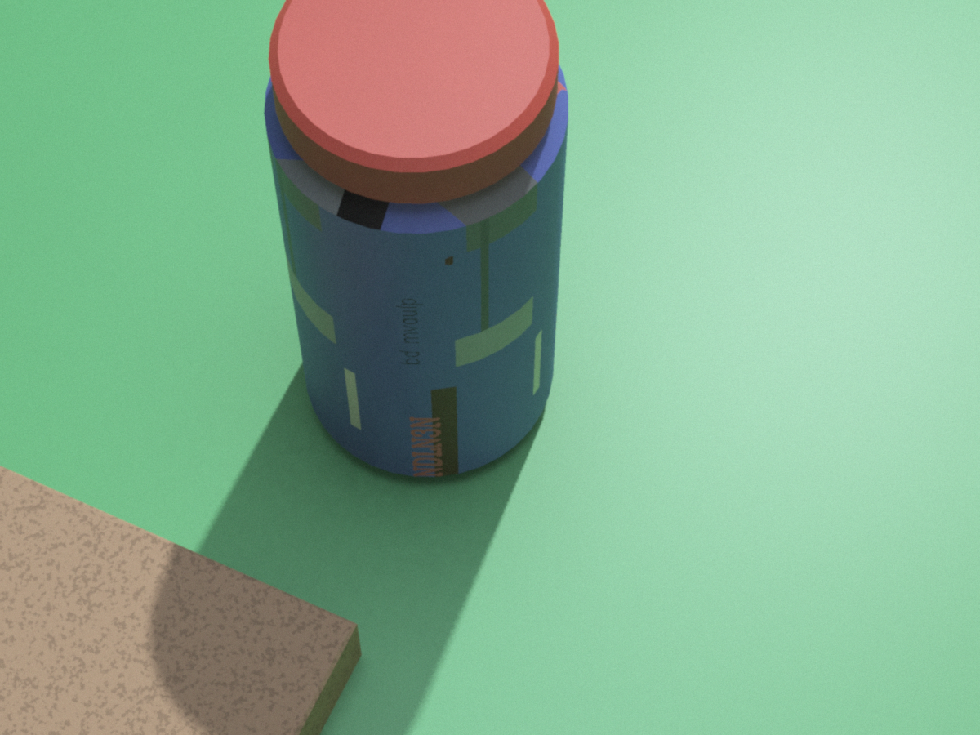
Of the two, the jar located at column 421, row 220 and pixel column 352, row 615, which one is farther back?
pixel column 352, row 615
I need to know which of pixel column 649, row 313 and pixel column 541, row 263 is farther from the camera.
pixel column 649, row 313
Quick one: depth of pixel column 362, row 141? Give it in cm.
41.0
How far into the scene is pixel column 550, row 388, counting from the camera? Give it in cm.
53.0
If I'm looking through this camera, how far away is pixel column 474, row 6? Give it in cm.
42.5
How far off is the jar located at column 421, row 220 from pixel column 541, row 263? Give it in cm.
4.6
